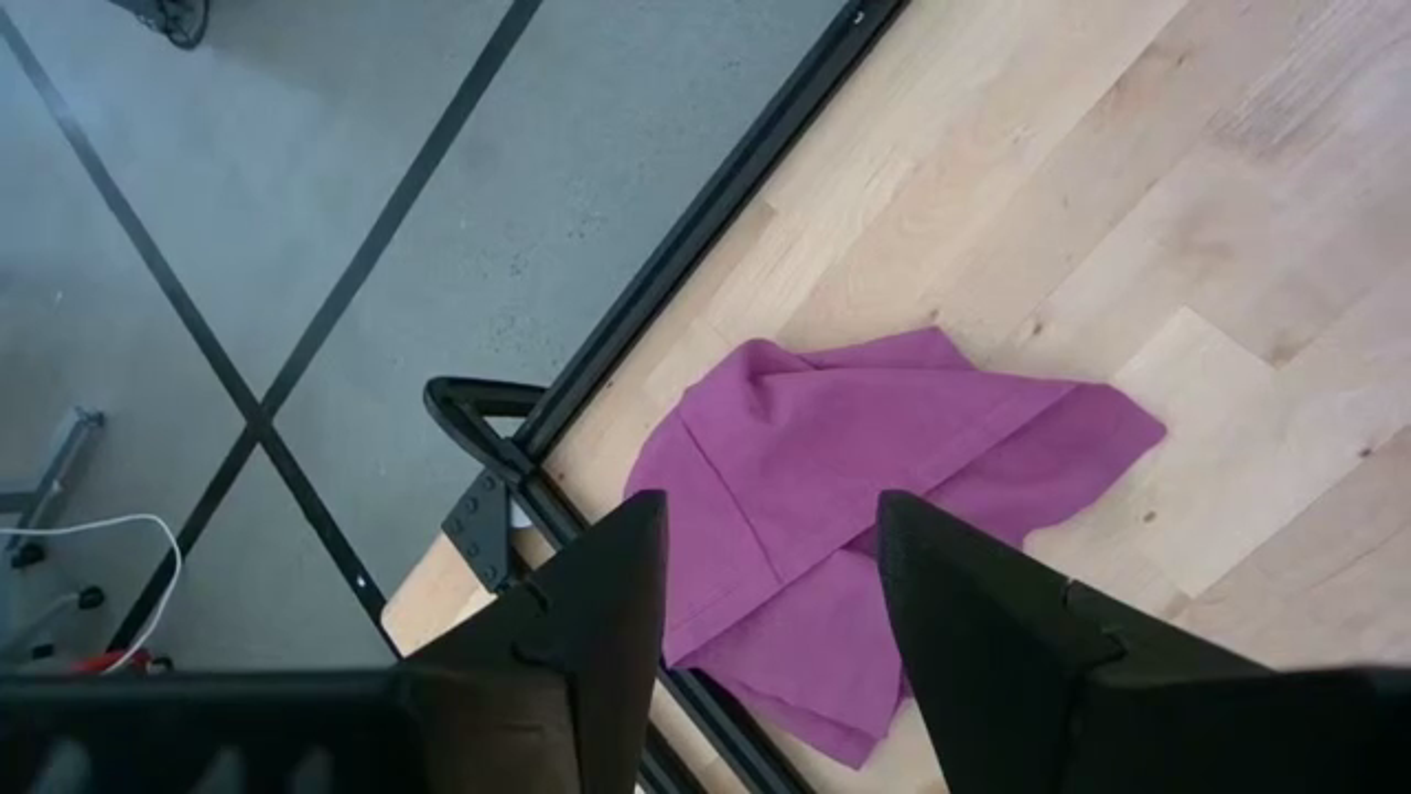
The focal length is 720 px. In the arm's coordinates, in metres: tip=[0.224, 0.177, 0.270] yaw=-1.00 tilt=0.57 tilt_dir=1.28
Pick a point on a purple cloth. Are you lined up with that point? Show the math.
Purple cloth: at (805, 431)
Spot straight below the gripper: (945, 478)
Offset right in the image ≈ -0.064 m
Offset up in the image ≈ 0.024 m
Image right, in the arm's axes = (cos(yaw), sin(yaw)) = (cos(-1.00), sin(-1.00)) = (0.540, -0.841)
Image up, in the arm's axes = (-sin(yaw), cos(yaw)) = (0.841, 0.540)
Move = offset right × image right + offset up × image up = -0.064 × (0.540, -0.841) + 0.024 × (0.841, 0.540) = (-0.014, 0.067) m
Target = tip + move = (0.224, 0.177) + (-0.014, 0.067) = (0.210, 0.244) m
Distance to move = √((-0.014)² + 0.067²) = 0.068 m
Lined up (within 0.02 m)? 0.068 ≥ 0.02, so no
